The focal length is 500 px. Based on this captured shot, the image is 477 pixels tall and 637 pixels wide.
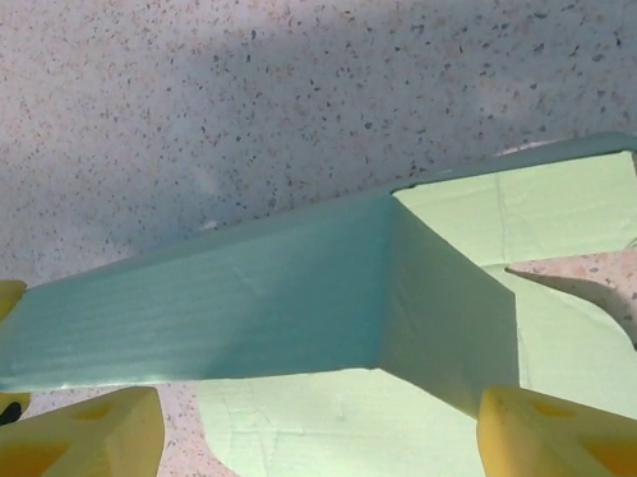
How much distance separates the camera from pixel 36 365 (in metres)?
0.132

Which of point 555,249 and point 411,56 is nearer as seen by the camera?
point 555,249

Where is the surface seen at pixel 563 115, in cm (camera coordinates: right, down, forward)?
(8.7, -4.4, 17.5)

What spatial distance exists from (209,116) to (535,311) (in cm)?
18.4

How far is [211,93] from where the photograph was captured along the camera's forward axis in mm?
263

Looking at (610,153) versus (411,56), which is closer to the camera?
(610,153)

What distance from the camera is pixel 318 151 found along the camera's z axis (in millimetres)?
231

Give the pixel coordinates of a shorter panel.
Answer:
(443,310)

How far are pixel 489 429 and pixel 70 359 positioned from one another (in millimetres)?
101

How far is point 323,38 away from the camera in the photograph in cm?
22.4

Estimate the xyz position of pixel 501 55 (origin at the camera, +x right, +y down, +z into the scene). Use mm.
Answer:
(68, -68, 185)

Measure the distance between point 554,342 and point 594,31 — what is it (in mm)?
110

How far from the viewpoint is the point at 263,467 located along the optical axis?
268 mm

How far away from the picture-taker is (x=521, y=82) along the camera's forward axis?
0.182m

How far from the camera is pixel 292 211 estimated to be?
24.2cm

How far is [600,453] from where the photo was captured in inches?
2.83

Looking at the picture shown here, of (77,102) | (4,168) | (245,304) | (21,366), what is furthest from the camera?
(4,168)

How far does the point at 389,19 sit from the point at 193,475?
0.891 ft
